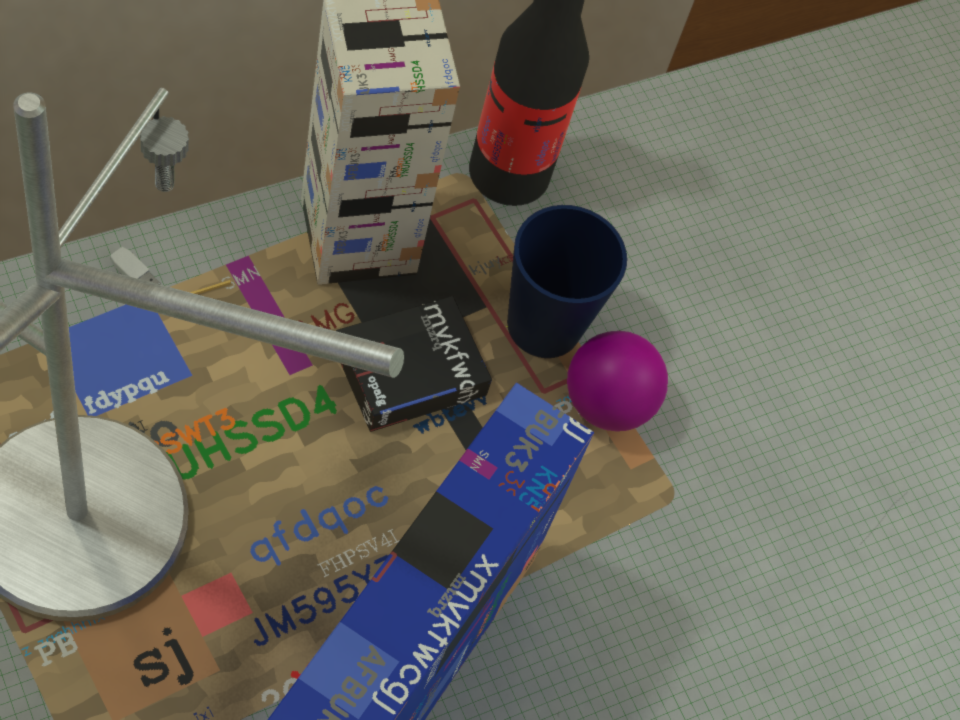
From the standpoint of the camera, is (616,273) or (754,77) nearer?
(616,273)

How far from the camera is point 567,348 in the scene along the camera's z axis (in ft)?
3.952

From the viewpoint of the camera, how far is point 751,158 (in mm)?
1322

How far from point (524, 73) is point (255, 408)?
0.916 ft

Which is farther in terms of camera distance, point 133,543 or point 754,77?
point 754,77

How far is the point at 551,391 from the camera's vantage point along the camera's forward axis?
1.201 metres

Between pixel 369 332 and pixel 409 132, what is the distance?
0.159 meters

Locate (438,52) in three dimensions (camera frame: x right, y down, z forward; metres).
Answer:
(-0.025, -0.182, 1.050)

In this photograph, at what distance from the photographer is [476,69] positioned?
191.4 cm

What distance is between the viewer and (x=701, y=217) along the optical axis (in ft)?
4.229

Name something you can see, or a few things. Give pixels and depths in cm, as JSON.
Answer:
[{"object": "plug", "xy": [131, 265], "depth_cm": 119.0}, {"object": "bolt", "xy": [164, 148], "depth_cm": 88.1}]

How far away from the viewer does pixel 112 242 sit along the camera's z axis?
120.5cm

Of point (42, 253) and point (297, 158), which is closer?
point (42, 253)

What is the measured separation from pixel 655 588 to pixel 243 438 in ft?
0.930

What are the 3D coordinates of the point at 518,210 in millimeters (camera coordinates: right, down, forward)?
(27, -107, 1268)

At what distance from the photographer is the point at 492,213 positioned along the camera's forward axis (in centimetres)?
126.3

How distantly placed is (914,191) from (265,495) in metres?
0.546

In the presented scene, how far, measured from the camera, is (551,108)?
116.9 centimetres
